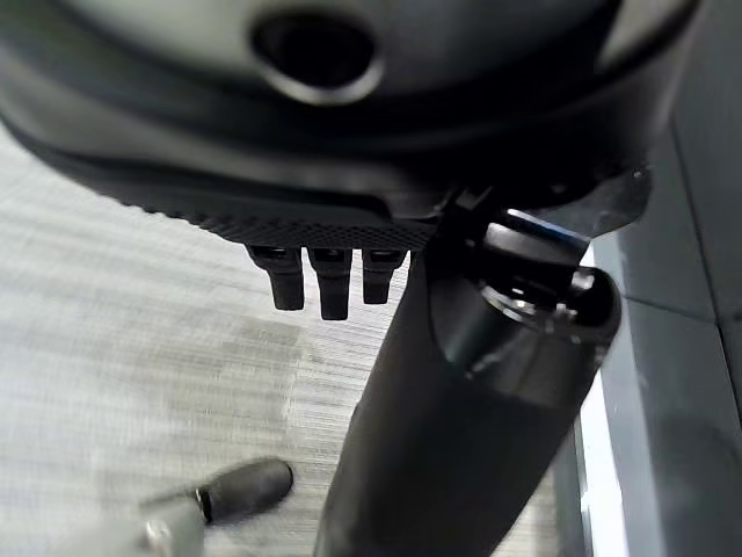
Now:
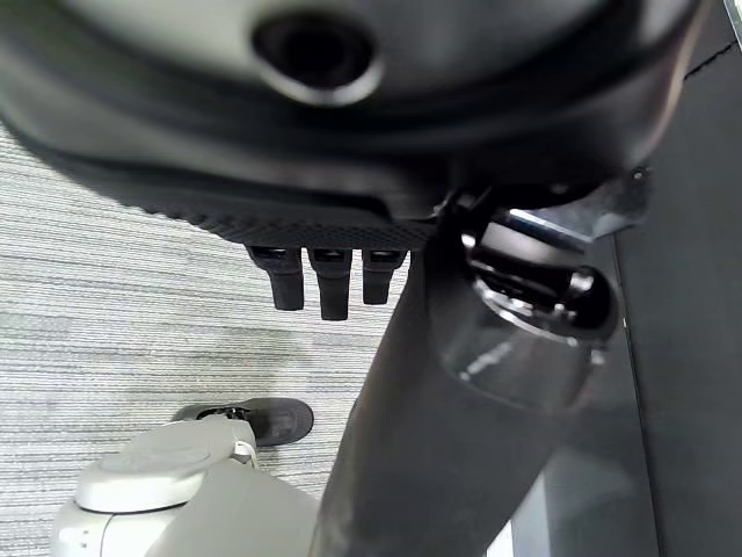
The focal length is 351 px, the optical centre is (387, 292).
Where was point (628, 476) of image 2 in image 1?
out of view
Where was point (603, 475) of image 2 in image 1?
out of view
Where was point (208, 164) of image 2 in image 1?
on the gripper
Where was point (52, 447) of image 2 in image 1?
out of view
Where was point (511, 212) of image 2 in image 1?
moved
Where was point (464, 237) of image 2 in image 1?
moved
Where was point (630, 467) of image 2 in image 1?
out of view
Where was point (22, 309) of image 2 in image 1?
out of view
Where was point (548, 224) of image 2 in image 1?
moved
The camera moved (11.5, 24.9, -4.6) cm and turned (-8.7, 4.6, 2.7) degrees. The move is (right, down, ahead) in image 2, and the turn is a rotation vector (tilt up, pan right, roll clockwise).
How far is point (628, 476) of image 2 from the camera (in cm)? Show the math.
Same point in image 1: out of view, so can't triangulate
Depth by eye: about 72.0 cm
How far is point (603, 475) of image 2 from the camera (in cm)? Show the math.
Same point in image 1: out of view, so can't triangulate
Depth by eye: about 68.9 cm
